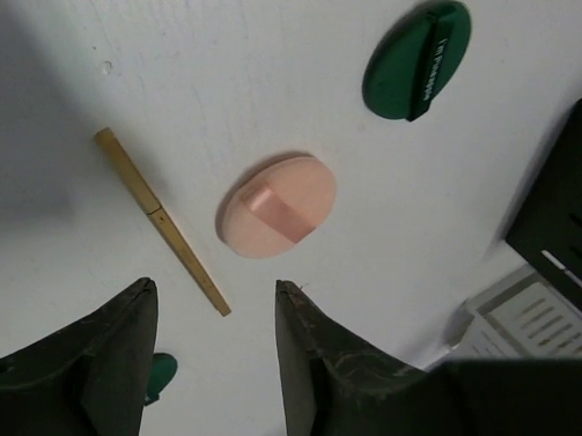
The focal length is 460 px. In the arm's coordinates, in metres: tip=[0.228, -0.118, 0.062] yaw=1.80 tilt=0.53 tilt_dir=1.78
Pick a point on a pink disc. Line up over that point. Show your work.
Pink disc: pixel (287, 199)
Spot straight below the gripper: (154, 197)
Offset right in the image ≈ 0.057 m
Offset up in the image ≈ -0.021 m
Image right, in the arm's axes = (cos(yaw), sin(yaw)) = (cos(1.80), sin(1.80)) = (-0.227, 0.974)
Image up, in the arm's axes = (-sin(yaw), cos(yaw)) = (-0.974, -0.227)
Move = offset right × image right + offset up × image up = 0.057 × (-0.227, 0.974) + (-0.021) × (-0.974, -0.227) = (0.008, 0.060) m
New position = tip + move = (0.228, -0.118) + (0.008, 0.060) = (0.236, -0.058) m
Length of the move = √(0.008² + 0.060²) = 0.061 m
Lined up before the move (within 0.02 m)? 0.061 ≥ 0.02, so no
